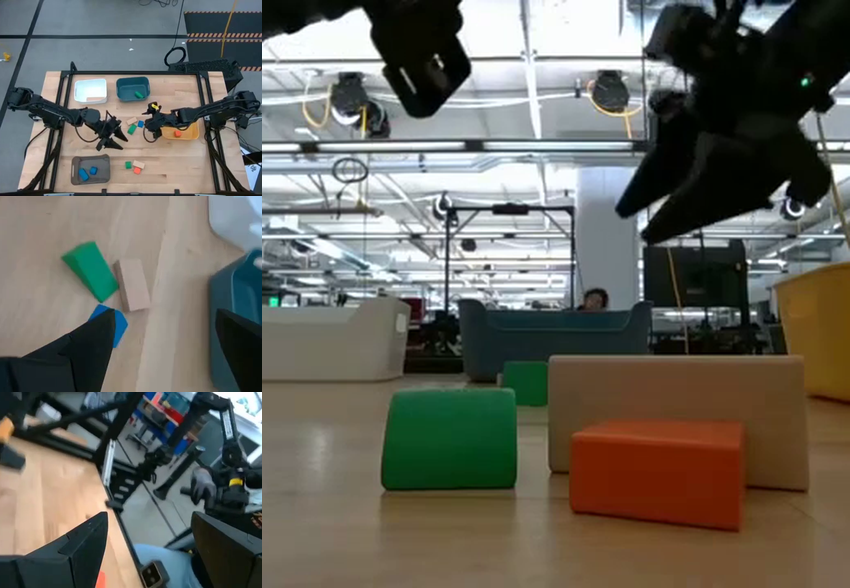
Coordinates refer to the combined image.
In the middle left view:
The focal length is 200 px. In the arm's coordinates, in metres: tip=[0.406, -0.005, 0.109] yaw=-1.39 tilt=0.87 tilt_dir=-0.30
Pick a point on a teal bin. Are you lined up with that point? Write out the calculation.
Teal bin: pixel (255, 312)
Spot straight below the gripper: (101, 336)
Offset right in the picture ≈ 0.271 m
Offset up in the picture ≈ 0.058 m
Picture right, in the arm's axes = (cos(yaw), sin(yaw)) = (cos(-1.39), sin(-1.39)) = (0.180, -0.984)
Picture up, in the arm's axes = (-sin(yaw), cos(yaw)) = (0.984, 0.180)
Move = offset right × picture right + offset up × picture up = 0.271 × (0.180, -0.984) + 0.058 × (0.984, 0.180) = (0.106, -0.256) m
Goal = tip + move = (0.406, -0.005) + (0.106, -0.256) = (0.512, -0.261) m
Distance to move = √(0.106² + (-0.256)²) = 0.277 m
Lined up (within 0.02 m)? 0.277 ≥ 0.02, so no
